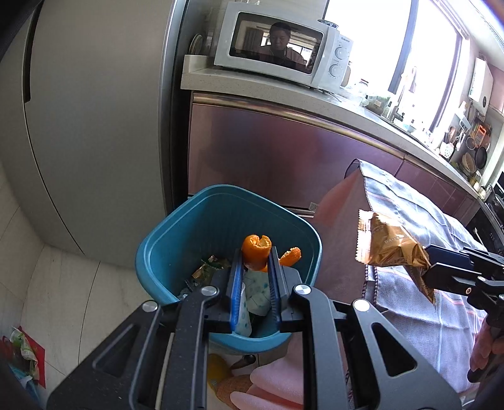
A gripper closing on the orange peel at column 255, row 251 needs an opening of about 1.6 centimeters.
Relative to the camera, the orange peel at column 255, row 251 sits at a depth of 10.9 centimeters.
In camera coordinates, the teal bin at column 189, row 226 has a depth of 27.3 centimeters.
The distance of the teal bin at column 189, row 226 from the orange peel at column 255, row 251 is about 19.0 centimeters.
